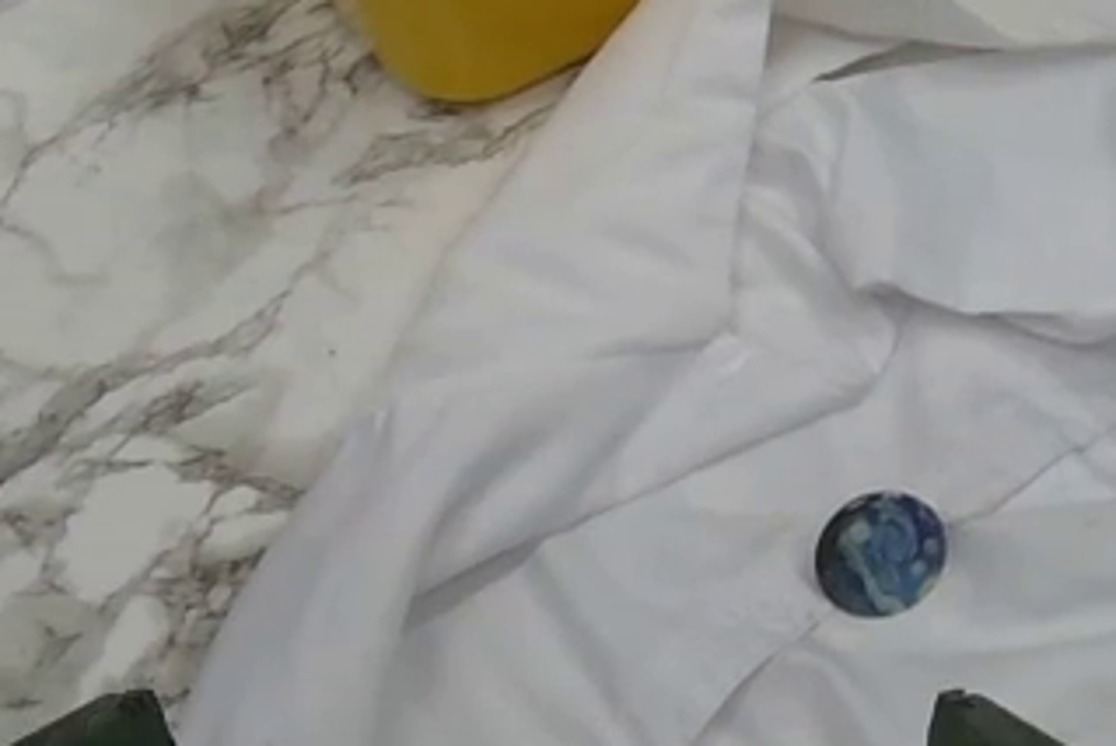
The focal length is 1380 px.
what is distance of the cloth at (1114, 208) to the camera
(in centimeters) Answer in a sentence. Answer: The distance between the camera and the cloth at (1114, 208) comes out to 50 cm.
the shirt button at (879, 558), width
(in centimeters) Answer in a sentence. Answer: Side to side, the width of the shirt button at (879, 558) is about 4 cm.
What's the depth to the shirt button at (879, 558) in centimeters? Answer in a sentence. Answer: The distance from the camera to the shirt button at (879, 558) is 44 cm.
